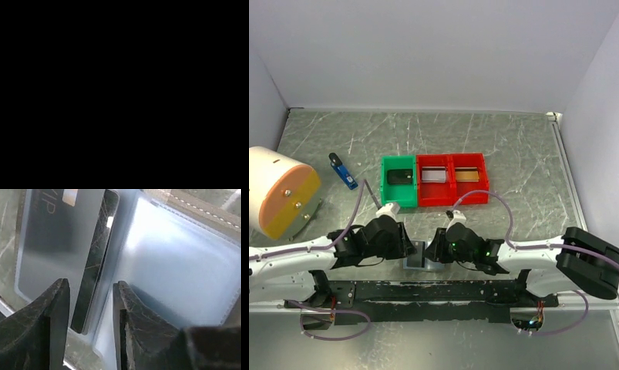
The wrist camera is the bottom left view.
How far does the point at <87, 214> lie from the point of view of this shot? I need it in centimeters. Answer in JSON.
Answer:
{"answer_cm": 15.1}
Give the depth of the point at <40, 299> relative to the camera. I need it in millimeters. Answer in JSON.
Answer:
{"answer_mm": 119}
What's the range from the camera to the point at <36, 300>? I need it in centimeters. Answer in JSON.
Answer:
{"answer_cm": 11.7}
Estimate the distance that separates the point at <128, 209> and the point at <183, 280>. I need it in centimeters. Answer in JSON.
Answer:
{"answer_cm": 4.1}
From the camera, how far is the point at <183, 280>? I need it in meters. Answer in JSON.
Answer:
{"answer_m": 0.129}
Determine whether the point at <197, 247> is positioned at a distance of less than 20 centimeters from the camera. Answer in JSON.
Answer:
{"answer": true}
